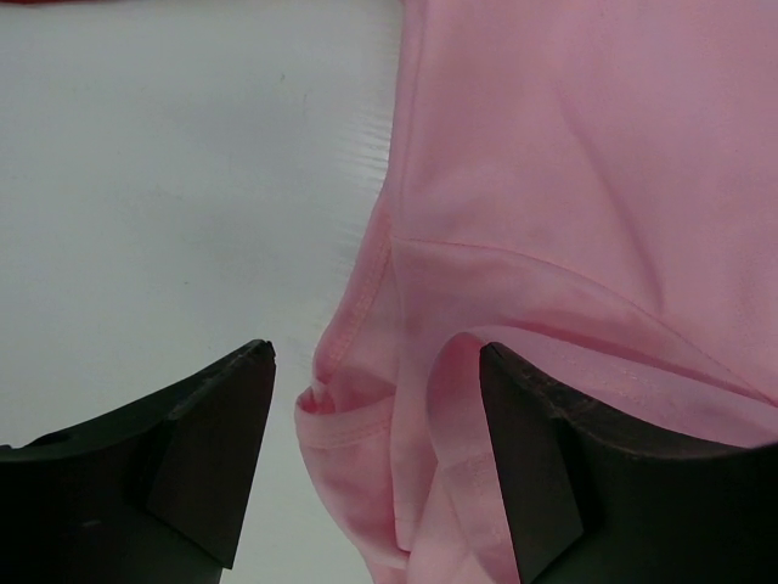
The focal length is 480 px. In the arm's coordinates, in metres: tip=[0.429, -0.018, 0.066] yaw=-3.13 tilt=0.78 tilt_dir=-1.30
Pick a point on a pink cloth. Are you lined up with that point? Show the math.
Pink cloth: pixel (576, 212)
Where the gripper would land, going straight down: (405, 324)
Offset right in the picture ≈ 0.063 m
Offset up in the picture ≈ 0.043 m
Picture right, in the arm's axes = (cos(yaw), sin(yaw)) = (cos(-3.13), sin(-3.13)) = (-1.000, -0.012)
Picture up, in the arm's axes = (-sin(yaw), cos(yaw)) = (0.012, -1.000)
Move = offset right · picture right + offset up · picture up = 0.063 · (-1.000, -0.012) + 0.043 · (0.012, -1.000) = (-0.062, -0.044) m
Target = tip + move = (0.429, -0.018) + (-0.062, -0.044) = (0.367, -0.062) m
Distance to move = √((-0.062)² + (-0.044)²) = 0.076 m
Lined up (within 0.02 m)? 0.076 ≥ 0.02, so no
